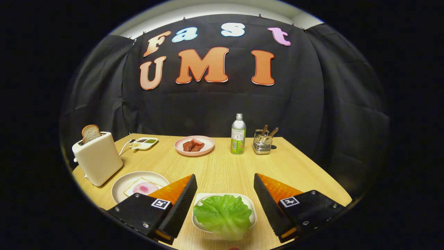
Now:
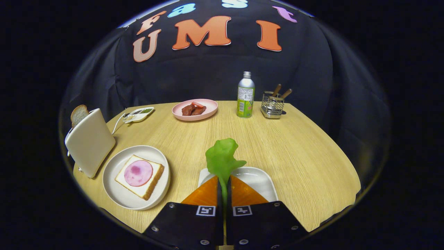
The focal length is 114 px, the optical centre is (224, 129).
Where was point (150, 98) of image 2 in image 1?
[153, 127]
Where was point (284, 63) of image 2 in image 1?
[276, 98]
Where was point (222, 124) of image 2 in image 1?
[217, 160]
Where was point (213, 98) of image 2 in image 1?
[211, 135]
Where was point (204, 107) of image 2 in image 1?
[203, 144]
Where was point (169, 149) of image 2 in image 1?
[172, 177]
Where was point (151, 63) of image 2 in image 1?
[156, 93]
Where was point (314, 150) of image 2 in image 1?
[298, 179]
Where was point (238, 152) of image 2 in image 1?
[228, 184]
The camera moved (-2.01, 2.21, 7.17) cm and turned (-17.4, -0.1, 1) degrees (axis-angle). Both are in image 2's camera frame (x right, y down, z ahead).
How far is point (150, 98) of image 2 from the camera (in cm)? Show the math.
In image 1: (153, 127)
Lens distortion: too large to triangulate
Estimated depth ≈ 73.3 cm
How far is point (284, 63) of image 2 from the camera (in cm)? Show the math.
In image 1: (276, 98)
Lens distortion: too large to triangulate
Estimated depth ≈ 51.4 cm
